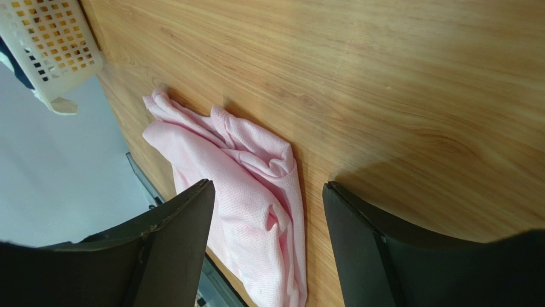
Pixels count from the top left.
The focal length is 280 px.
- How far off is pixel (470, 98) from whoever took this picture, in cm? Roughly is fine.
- Roughly 8 centimeters.
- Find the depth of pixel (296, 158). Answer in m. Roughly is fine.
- 0.16 meters or so.
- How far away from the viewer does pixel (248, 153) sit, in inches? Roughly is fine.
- It's about 7 inches away.
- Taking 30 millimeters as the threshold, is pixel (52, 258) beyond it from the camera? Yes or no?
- yes
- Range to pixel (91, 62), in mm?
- About 439 millimeters.
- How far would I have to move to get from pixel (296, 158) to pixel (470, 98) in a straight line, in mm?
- Around 96 millimeters, point to point.
